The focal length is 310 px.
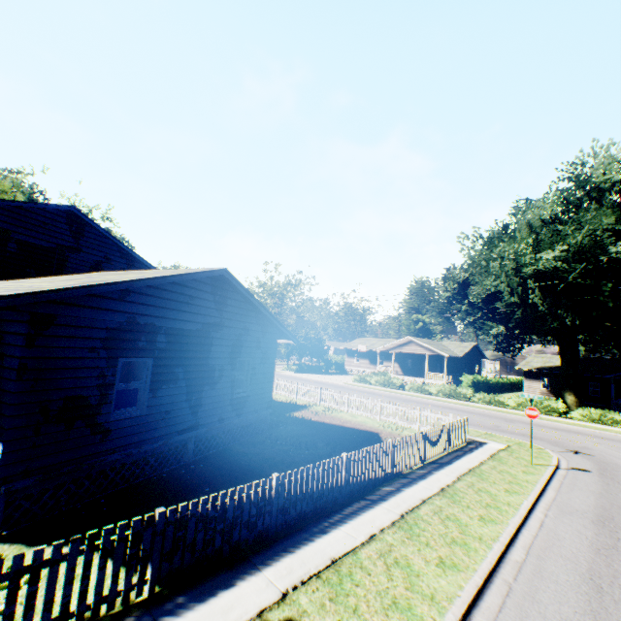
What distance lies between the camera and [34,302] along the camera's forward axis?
21.1 feet

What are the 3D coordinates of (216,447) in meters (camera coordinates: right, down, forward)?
(-3.55, 5.21, 11.77)

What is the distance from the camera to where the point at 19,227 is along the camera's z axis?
1406cm

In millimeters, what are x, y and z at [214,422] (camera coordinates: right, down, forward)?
(-3547, 4159, 11523)

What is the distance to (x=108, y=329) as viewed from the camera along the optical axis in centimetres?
785

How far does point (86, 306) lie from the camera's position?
290 inches

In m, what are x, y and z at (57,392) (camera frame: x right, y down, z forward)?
(-5.60, 1.82, 6.88)

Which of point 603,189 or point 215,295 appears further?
point 603,189

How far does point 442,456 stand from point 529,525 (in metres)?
4.76

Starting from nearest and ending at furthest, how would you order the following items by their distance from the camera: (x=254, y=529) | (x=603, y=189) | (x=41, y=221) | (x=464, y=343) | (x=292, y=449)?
(x=254, y=529) → (x=292, y=449) → (x=41, y=221) → (x=603, y=189) → (x=464, y=343)

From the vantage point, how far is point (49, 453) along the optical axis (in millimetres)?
6754

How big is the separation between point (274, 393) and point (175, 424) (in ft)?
55.2

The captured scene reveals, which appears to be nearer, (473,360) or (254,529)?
(254,529)

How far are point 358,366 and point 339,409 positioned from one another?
34.9 m

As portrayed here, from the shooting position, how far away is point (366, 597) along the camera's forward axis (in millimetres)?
5215

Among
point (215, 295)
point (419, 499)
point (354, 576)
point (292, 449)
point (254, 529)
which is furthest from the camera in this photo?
point (292, 449)

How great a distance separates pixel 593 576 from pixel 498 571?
1984 mm

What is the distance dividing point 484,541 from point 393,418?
1155 centimetres

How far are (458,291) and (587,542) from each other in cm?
2738

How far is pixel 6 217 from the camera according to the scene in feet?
44.7

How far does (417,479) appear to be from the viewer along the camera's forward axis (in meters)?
10.3

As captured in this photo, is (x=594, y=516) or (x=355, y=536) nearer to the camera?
(x=355, y=536)

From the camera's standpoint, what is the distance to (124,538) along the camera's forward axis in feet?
15.6
